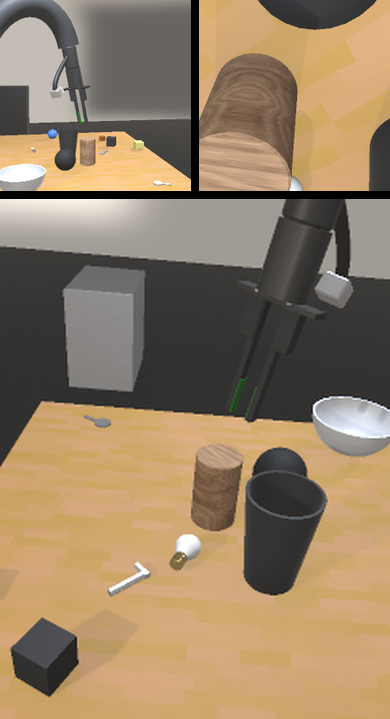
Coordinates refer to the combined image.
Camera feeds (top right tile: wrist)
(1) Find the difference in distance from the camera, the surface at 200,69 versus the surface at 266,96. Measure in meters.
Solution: approx. 0.047 metres
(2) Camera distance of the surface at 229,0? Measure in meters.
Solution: approx. 0.238 metres
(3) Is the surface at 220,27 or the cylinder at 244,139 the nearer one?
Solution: the cylinder at 244,139
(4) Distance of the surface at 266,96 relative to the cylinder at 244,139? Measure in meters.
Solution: approx. 0.038 metres
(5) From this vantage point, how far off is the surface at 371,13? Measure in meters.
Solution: approx. 0.240 metres
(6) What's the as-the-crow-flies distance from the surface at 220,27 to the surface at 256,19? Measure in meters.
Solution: approx. 0.021 metres
